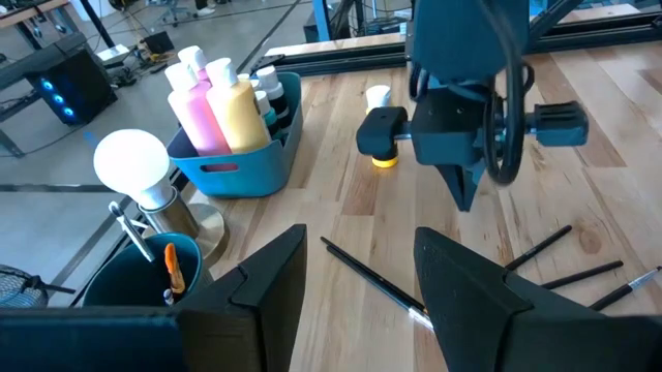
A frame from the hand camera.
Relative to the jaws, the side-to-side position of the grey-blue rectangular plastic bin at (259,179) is 99 mm left.
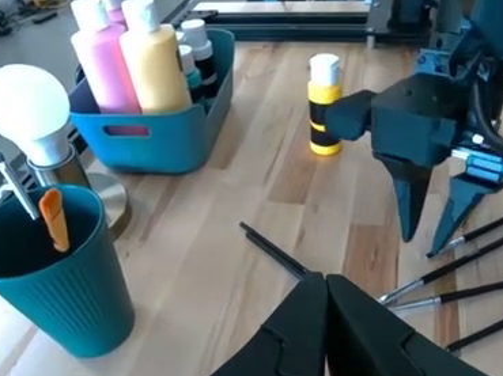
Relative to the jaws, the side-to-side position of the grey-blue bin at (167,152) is 130 mm left.
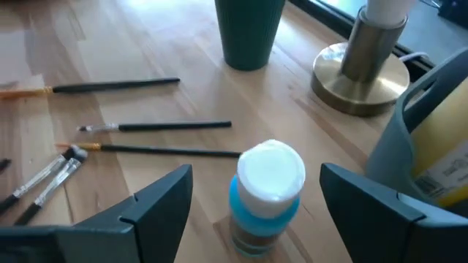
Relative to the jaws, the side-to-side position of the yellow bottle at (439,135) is 104 mm right.
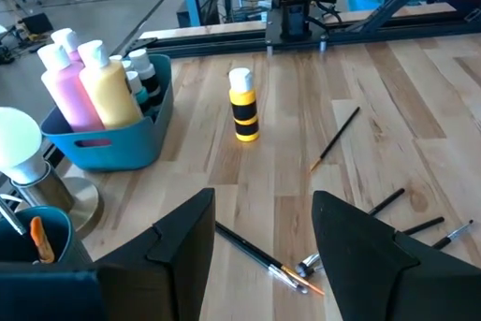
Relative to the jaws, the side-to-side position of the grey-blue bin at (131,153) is 149 mm left.
